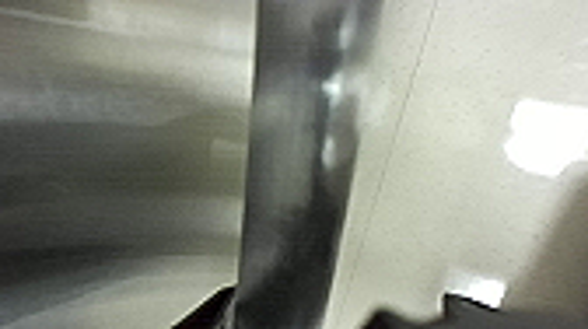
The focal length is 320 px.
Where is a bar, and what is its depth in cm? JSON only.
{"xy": [292, 166], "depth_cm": 8.8}
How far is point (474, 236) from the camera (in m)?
0.792
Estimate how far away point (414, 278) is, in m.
0.869
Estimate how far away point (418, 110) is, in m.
0.763
